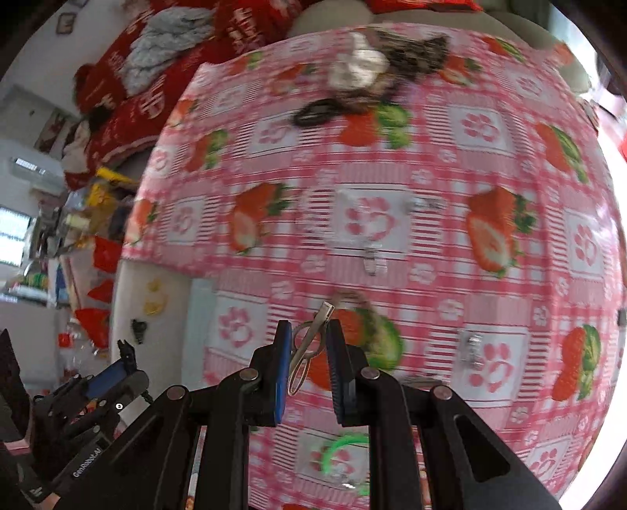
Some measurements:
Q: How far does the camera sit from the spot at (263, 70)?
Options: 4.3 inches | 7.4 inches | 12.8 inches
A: 12.8 inches
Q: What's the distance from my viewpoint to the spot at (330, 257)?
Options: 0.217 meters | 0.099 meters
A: 0.217 meters
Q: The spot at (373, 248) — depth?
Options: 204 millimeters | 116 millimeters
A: 204 millimeters
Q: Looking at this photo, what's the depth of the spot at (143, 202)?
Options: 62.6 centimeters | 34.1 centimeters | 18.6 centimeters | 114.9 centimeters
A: 34.1 centimeters
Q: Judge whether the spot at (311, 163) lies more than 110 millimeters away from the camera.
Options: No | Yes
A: Yes
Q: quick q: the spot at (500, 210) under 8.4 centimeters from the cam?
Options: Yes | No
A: No
